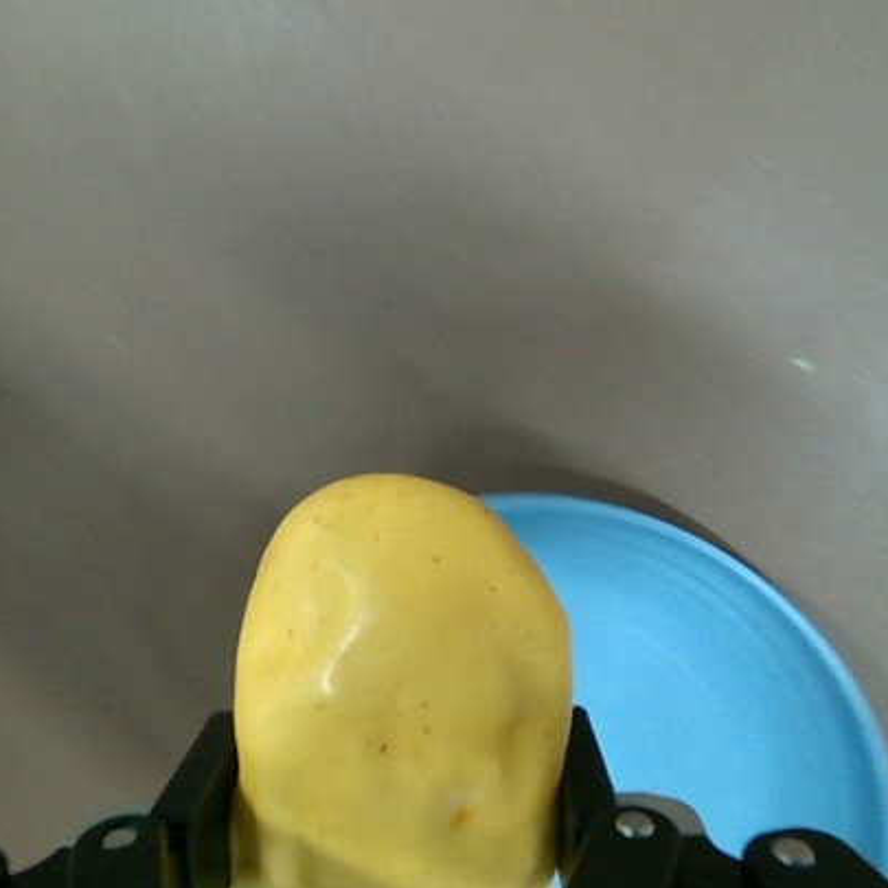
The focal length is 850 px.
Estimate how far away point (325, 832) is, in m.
0.120
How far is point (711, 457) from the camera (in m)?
0.250
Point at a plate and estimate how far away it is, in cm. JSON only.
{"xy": [724, 709], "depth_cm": 24.7}
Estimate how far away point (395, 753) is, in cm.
11.9
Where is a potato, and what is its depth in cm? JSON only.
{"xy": [402, 661], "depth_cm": 12.1}
